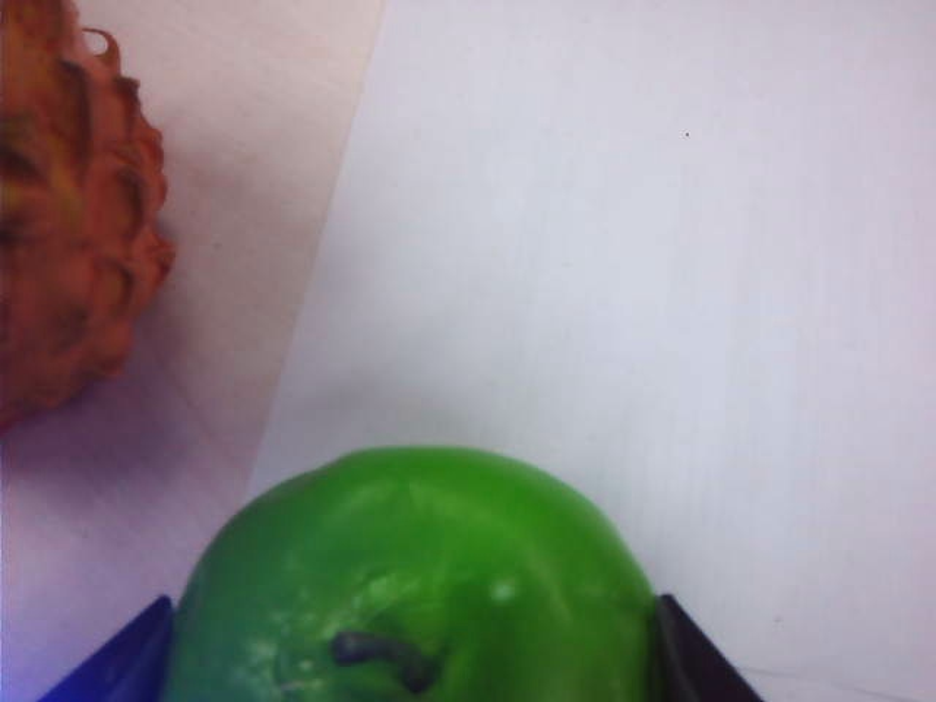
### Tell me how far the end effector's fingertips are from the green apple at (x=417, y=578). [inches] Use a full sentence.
The separation between the fingertips and the green apple at (x=417, y=578) measures 0.6 in.

